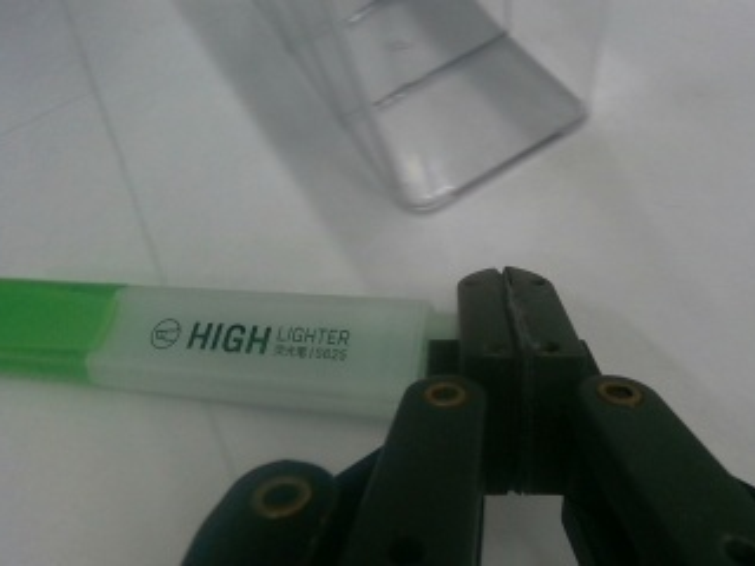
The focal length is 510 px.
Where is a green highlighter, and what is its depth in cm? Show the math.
Location: (317, 352)
Edge pixels: (200, 398), (208, 290)
Size in pixels = √((208 - 200)² + (398 - 290)²) = 108 px
Actual size ≈ 2.4 cm
Depth = focal length · actual size / size in pixels = 510 · 2.4 / 108 = 11.3 cm
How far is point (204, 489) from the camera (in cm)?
10.8
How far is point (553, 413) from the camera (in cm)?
7.6
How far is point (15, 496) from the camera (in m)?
0.112
